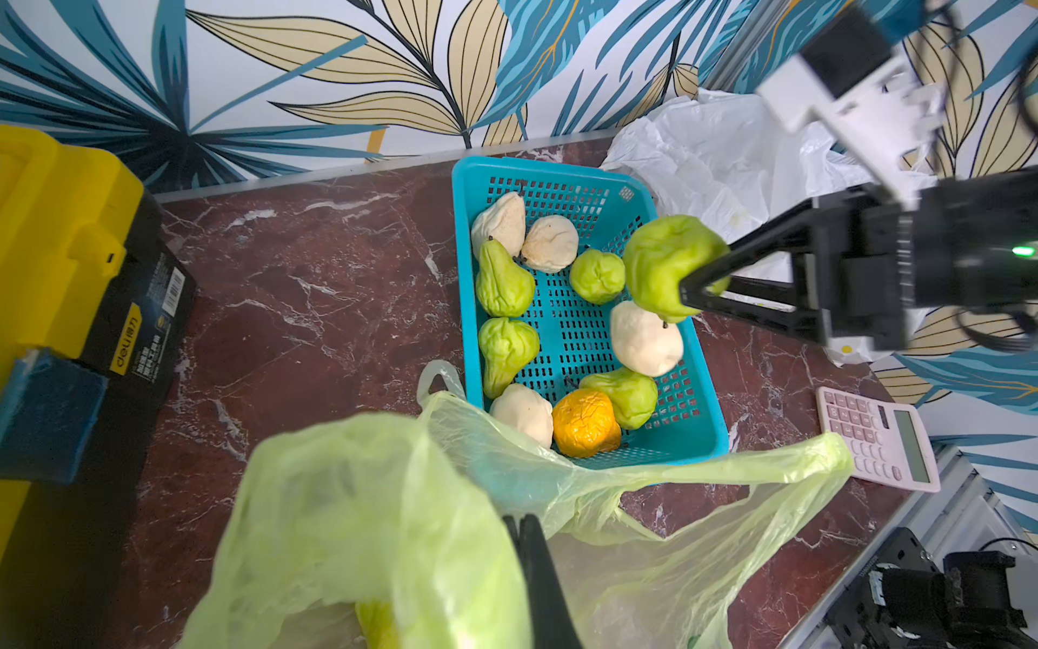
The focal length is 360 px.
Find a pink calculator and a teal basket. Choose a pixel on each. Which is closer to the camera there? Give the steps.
Pink calculator: pixel (882, 439), depth ≈ 53.4 cm
Teal basket: pixel (560, 169), depth ≈ 46.5 cm
Compare the depths: 46.5 < 53.4
Answer: teal basket
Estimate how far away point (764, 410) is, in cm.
53.0
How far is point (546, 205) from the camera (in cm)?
49.6
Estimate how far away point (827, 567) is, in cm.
45.7
